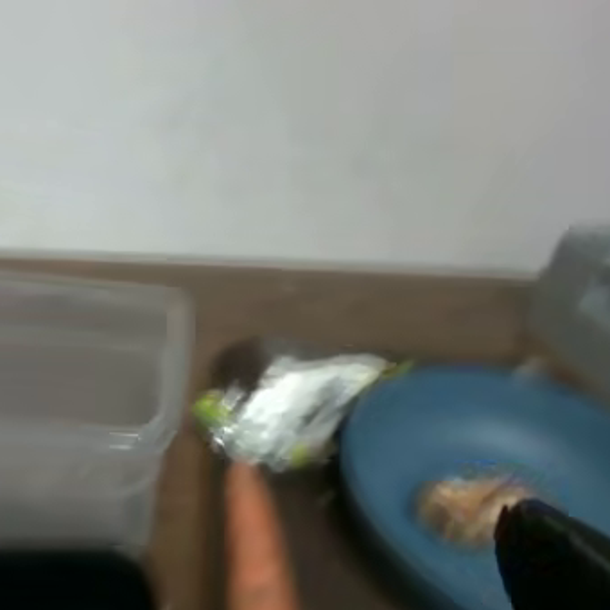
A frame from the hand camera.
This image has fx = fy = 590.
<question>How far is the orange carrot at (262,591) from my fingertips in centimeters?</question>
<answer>Around 18.0cm, I'd say.</answer>
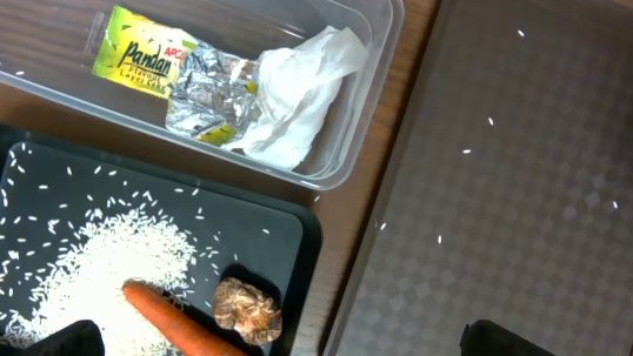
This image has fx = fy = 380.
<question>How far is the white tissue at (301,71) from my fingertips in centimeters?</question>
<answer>Around 23.0cm, I'd say.</answer>
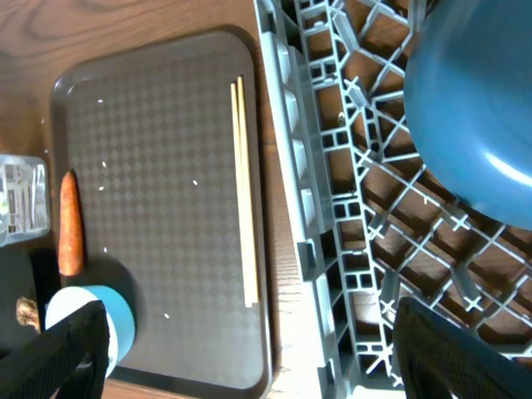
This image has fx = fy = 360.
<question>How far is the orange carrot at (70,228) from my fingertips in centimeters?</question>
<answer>Around 44.7cm, I'd say.</answer>
